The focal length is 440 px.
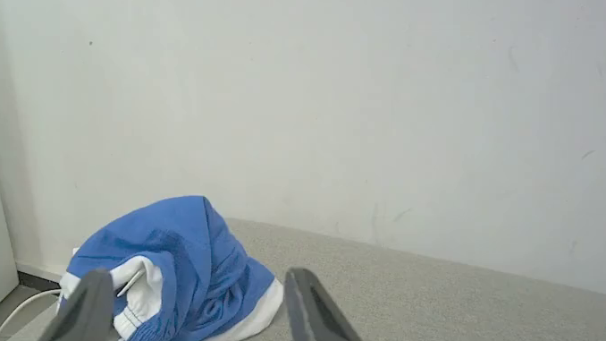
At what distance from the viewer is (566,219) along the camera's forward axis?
669mm

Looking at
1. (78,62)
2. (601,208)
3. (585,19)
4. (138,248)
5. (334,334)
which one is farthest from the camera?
(78,62)

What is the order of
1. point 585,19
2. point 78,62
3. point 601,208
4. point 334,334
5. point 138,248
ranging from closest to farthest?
point 334,334 → point 138,248 → point 585,19 → point 601,208 → point 78,62

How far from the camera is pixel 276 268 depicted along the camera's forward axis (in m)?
0.468

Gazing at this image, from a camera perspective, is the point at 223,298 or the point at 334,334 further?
the point at 223,298

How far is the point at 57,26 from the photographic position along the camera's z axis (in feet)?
2.533

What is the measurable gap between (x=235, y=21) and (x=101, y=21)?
253 millimetres

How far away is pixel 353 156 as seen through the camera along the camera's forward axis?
28.09 inches

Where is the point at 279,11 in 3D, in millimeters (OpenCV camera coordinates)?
(-38, -231, 677)

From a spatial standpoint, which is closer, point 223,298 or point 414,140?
point 223,298

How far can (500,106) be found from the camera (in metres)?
0.646

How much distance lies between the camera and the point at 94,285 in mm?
85

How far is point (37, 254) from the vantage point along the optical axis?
0.975m

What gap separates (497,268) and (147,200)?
60.7 centimetres

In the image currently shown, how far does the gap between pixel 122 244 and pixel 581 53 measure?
1.904ft

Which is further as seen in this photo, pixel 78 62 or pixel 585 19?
pixel 78 62

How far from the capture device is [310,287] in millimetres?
94

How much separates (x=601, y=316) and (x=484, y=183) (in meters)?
0.252

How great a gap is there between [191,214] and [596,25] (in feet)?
1.754

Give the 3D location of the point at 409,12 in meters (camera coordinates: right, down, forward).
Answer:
(0.135, -0.204, 0.639)

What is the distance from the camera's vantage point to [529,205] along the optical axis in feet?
2.212

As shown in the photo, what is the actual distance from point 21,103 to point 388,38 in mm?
719

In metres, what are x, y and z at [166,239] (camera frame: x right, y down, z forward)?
(-0.106, 0.054, 0.332)
